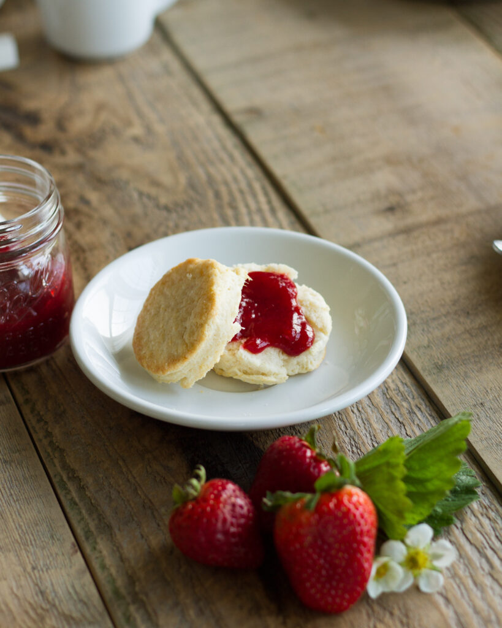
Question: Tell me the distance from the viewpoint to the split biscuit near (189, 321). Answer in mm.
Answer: Approximately 486 millimeters.

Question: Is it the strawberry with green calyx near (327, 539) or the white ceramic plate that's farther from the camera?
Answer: I'd go with the white ceramic plate.

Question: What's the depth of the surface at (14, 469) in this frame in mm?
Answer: Looks like 487 millimeters.

